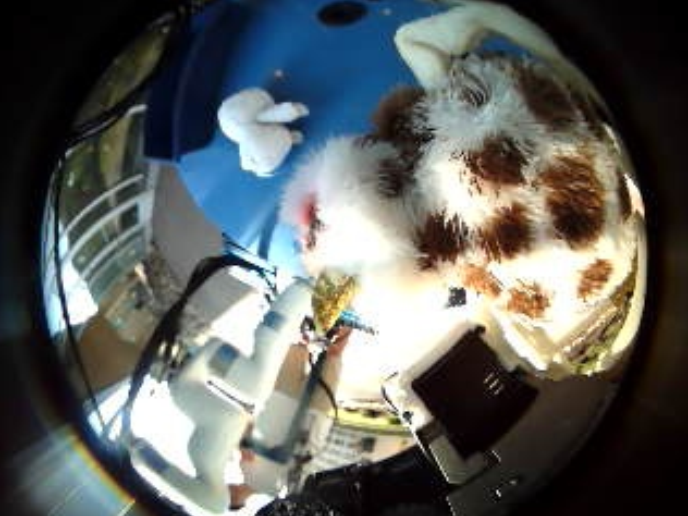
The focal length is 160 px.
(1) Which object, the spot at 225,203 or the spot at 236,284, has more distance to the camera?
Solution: spot at 236,284
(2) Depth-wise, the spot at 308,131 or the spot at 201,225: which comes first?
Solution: spot at 308,131
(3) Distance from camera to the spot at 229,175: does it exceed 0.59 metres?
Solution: no
